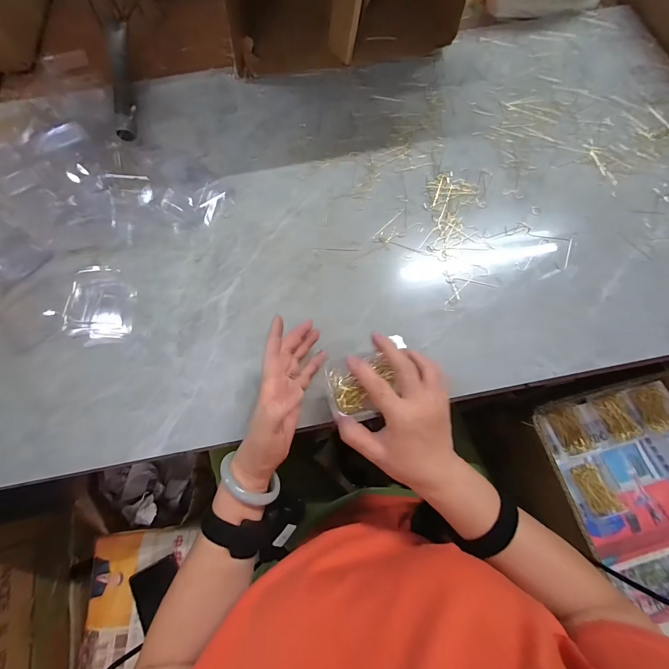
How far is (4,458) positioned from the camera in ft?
1.230

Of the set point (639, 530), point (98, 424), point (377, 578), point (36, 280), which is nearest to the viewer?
point (377, 578)

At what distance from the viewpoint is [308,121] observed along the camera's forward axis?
0.504 m

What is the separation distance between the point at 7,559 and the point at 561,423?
3.062ft

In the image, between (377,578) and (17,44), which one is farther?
(17,44)

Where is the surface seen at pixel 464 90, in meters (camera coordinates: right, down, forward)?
(0.211, -0.397, 0.527)

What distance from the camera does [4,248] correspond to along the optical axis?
17.73 inches

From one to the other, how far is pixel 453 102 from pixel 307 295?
40.2 centimetres

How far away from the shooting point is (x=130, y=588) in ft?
1.838

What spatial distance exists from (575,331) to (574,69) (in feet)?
1.548

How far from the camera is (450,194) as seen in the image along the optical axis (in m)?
0.464

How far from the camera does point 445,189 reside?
18.33 inches

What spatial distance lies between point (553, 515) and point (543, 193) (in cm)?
44.4

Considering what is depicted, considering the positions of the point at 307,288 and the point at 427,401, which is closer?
the point at 427,401

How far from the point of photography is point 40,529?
0.577 metres

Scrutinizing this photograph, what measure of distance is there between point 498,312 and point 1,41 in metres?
0.892

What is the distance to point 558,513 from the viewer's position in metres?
0.426

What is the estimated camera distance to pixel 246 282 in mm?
429

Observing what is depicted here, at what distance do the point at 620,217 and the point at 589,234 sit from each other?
2.57 inches

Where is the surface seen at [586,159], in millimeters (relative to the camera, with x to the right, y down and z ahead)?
(374, -259, 482)

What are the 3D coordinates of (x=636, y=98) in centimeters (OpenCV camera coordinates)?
(48.3, -37.7, 51.8)

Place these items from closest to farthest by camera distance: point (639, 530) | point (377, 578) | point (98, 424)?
point (377, 578) → point (98, 424) → point (639, 530)

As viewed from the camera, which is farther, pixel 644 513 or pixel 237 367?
pixel 644 513
